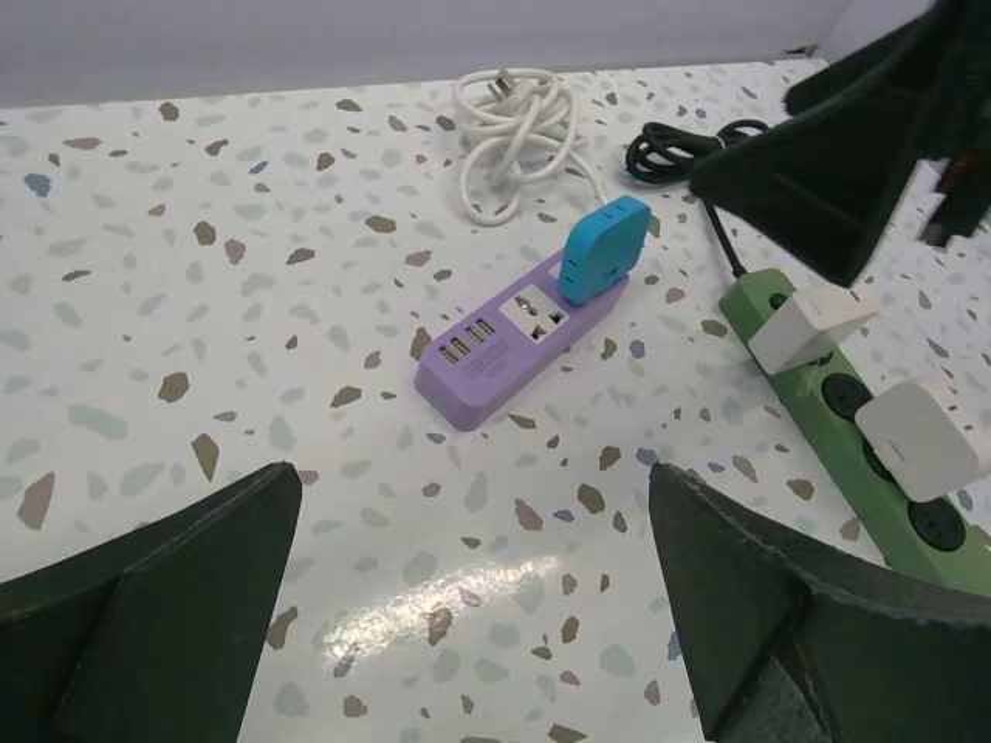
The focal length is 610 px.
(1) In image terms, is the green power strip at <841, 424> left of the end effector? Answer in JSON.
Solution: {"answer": false}
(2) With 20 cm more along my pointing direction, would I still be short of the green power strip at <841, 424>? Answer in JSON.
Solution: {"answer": false}
